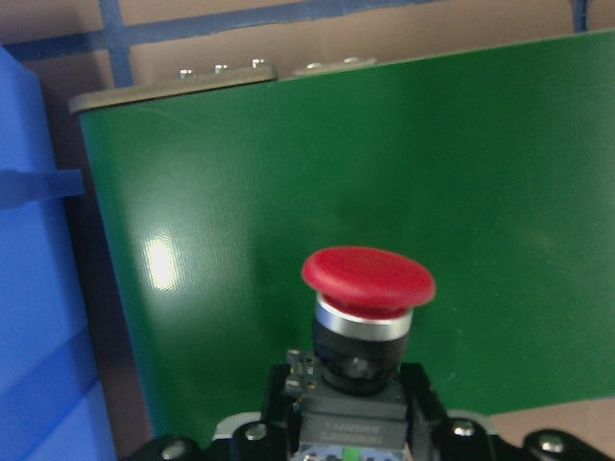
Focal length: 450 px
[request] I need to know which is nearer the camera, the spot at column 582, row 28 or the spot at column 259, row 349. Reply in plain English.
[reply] The spot at column 259, row 349 is nearer.
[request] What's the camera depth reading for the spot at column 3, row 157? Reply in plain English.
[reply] 18.4 cm or so.
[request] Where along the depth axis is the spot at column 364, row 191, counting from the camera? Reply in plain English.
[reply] The spot at column 364, row 191 sits about 17.4 cm away.
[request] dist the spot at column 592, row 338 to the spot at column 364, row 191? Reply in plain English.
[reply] Roughly 11.5 cm.
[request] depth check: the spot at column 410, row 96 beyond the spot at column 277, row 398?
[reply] yes
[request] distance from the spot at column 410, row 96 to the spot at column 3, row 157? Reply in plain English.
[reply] Approximately 16.8 cm.
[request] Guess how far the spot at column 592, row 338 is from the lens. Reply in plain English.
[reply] 18.7 cm.
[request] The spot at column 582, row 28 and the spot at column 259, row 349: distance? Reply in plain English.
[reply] Best guess: 23.5 cm.
